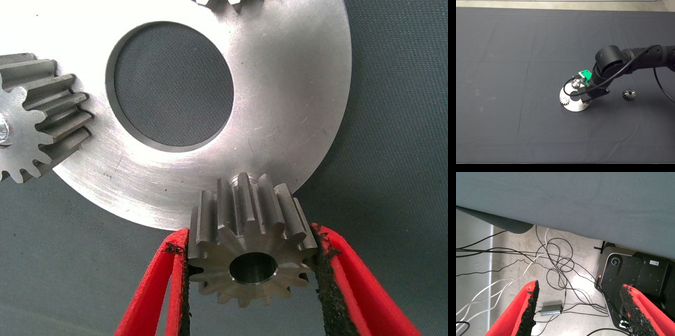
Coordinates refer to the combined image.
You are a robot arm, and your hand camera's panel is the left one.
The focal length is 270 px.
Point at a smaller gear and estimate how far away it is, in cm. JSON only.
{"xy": [251, 259], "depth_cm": 9.1}
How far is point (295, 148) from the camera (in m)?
0.112
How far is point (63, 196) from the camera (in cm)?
14.1
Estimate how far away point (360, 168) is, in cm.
12.3
